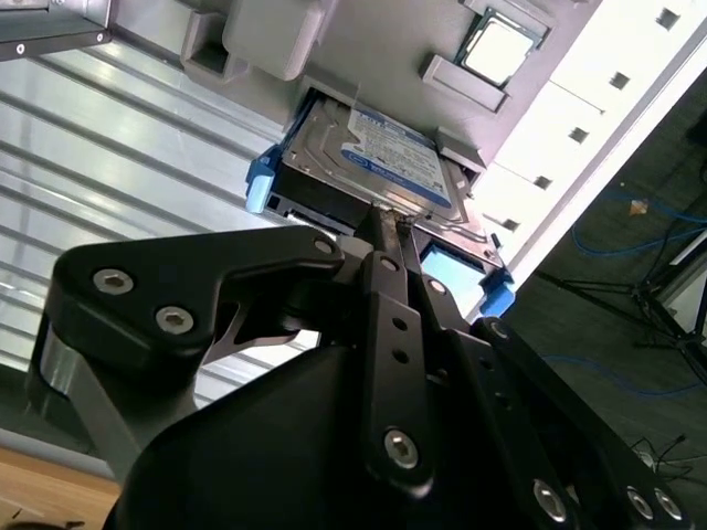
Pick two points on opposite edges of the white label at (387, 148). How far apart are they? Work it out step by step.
Actual size ≈ 5.7 cm
Opposite edges: (349, 130), (443, 176)
Size in pixels = √((443 − 349)² + (176 − 130)²) = 105 px
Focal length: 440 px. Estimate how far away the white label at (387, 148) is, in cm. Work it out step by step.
Distance = focal length × actual size / size in pixels = 440 × 5.7 / 105 = 23.9 cm
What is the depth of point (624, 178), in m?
1.101
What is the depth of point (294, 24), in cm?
14.8
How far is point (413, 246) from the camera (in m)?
0.146
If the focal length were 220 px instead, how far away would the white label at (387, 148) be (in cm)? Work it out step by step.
Distance = focal length × actual size / size in pixels = 220 × 5.7 / 105 = 11.9 cm
